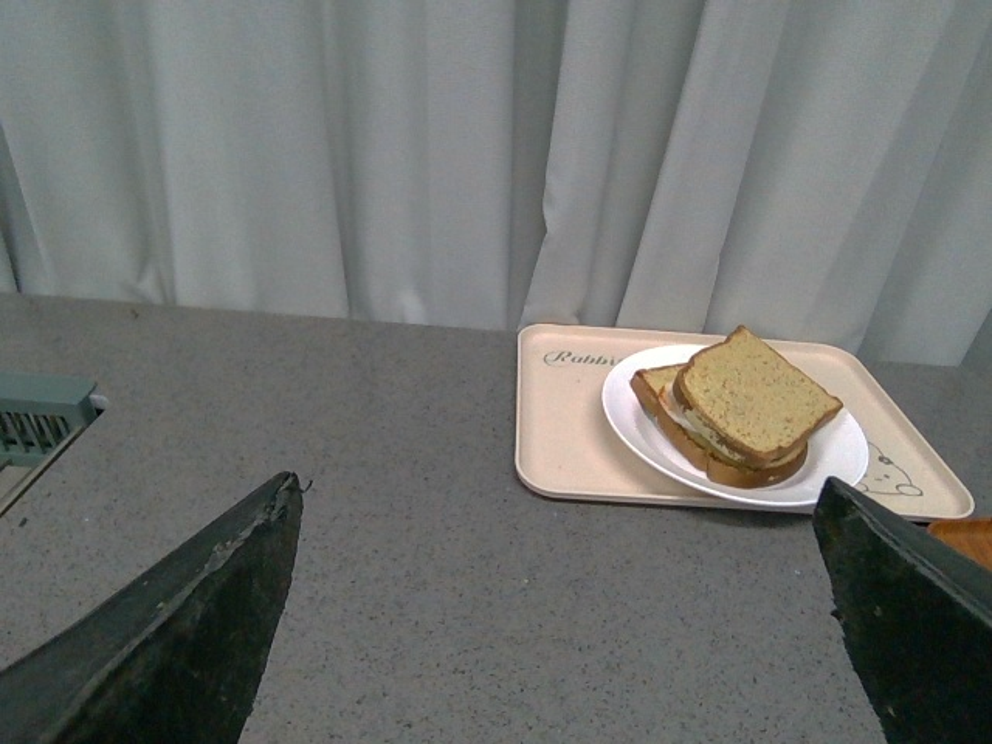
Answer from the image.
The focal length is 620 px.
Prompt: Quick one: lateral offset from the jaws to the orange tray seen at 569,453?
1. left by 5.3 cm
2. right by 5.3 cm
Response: 2.

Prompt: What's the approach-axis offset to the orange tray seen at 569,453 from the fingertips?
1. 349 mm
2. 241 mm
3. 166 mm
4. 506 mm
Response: 1.

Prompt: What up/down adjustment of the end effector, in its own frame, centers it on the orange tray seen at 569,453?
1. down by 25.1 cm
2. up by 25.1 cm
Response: 1.

